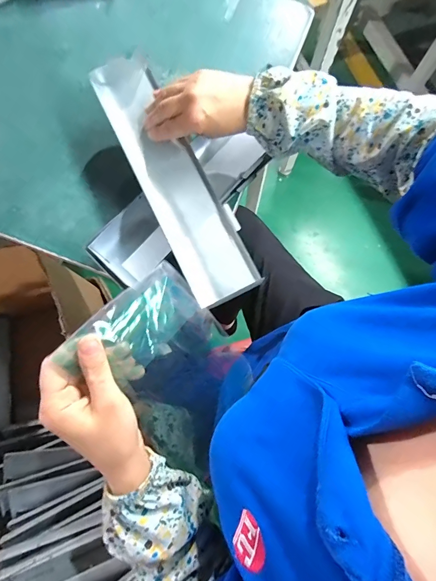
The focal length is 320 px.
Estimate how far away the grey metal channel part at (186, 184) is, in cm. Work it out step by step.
Endpoints: (112, 58), (236, 297)
True size ≈ 31.9 cm
Size in pixels = √((236 - 112)² + (297 - 58)²) = 269 px
Depth = focal length · true size / size in pixels = 320 · 31.9 / 269 = 37.9 cm
